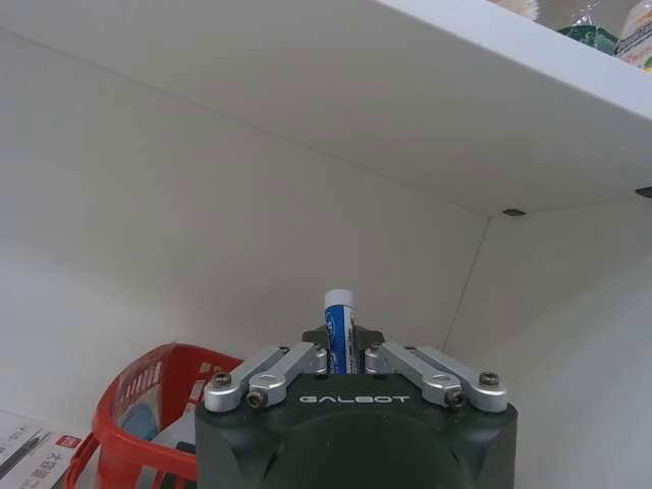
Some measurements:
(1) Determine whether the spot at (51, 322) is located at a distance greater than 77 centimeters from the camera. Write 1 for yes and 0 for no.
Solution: 0
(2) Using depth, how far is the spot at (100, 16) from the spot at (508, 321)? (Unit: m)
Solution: Close to 0.357 meters.
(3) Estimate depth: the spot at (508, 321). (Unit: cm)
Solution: Depth: 31.1 centimeters.
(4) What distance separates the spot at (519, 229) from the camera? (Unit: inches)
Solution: The spot at (519, 229) sits about 13.4 inches away.
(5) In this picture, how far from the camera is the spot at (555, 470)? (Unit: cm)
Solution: About 22.0 centimeters from the camera.
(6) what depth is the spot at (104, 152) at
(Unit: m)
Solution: 0.365 meters or so.
